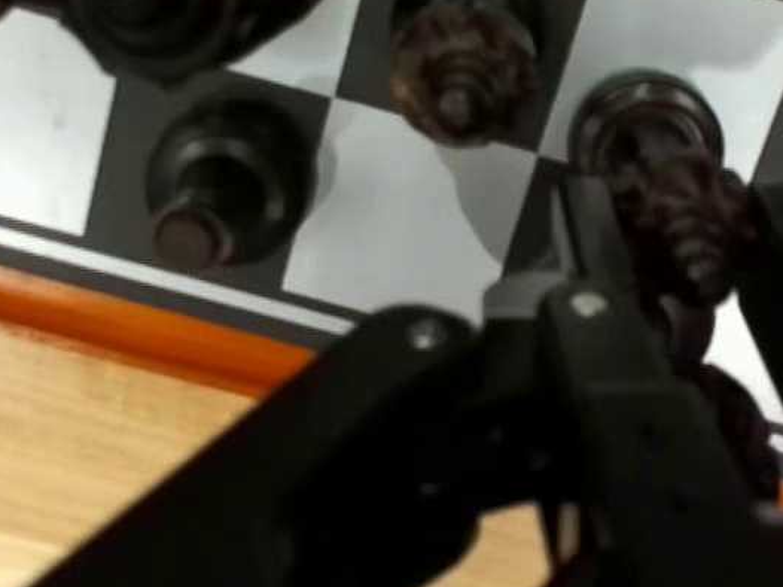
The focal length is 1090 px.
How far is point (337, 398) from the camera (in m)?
0.107
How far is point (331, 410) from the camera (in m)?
0.105
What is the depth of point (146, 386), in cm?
23.2
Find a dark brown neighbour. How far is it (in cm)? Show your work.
Position in the image: (466, 49)
Edge pixels: (389, 44), (540, 52)
Size in pixels = √((540 - 389)² + (52 - 44)²) = 151 px
Actual size ≈ 2.1 cm
Distance from the camera = focal length · actual size / size in pixels = 1090 · 2.1 / 151 = 15.2 cm
